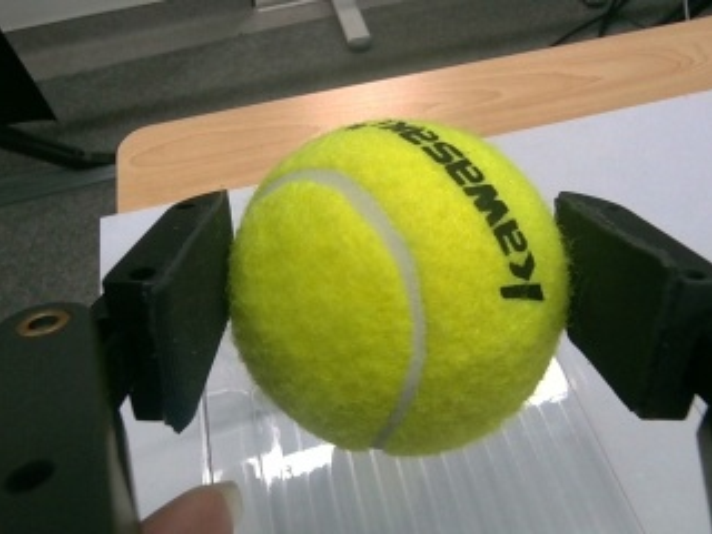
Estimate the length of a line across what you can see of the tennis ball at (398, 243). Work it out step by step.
Physical span ~ 5.3 cm
Opposite edges: (398, 121), (398, 452)
Span in pixels = 452 - 121 = 331 px
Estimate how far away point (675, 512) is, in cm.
20.2
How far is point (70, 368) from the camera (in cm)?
6.3
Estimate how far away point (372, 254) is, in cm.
6.4
